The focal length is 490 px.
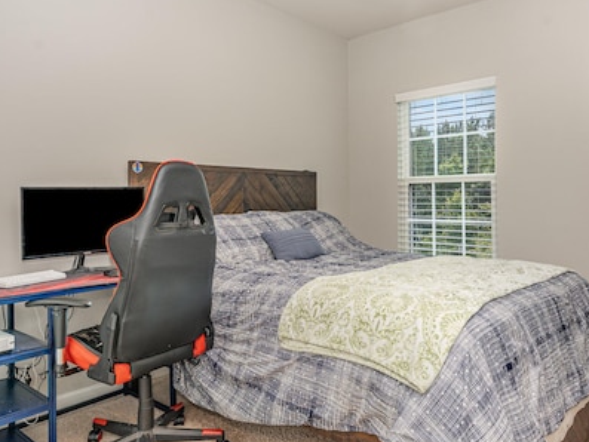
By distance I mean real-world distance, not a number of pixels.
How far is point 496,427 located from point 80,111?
266 cm

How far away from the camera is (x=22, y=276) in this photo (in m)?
2.40

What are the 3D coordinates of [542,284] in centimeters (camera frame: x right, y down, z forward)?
(115, 29, 223)

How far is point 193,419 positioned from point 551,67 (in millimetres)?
3311

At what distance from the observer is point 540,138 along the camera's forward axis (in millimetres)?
3514

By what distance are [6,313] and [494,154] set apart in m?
3.41

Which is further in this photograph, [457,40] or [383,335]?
[457,40]

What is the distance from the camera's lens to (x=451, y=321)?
1.72m

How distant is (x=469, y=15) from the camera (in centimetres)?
384

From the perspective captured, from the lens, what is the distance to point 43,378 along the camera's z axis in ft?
9.33

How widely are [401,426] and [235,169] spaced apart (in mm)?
2475

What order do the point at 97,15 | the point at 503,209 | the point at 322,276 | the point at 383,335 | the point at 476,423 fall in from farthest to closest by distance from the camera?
the point at 503,209 → the point at 97,15 → the point at 322,276 → the point at 383,335 → the point at 476,423

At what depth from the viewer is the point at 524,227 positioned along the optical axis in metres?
3.64

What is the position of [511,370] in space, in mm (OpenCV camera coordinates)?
(754, 515, 1693)

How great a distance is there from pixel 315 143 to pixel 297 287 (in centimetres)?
240

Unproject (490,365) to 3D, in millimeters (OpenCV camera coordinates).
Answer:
(660, 483, 1642)

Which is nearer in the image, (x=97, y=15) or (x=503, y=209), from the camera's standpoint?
(x=97, y=15)

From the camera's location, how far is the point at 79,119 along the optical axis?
9.61 feet

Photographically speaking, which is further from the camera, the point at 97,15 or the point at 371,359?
the point at 97,15

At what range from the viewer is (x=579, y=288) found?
2.36 meters

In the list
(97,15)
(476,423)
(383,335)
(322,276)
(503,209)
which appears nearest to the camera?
(476,423)

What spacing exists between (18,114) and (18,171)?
0.98 feet

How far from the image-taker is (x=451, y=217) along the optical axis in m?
4.14
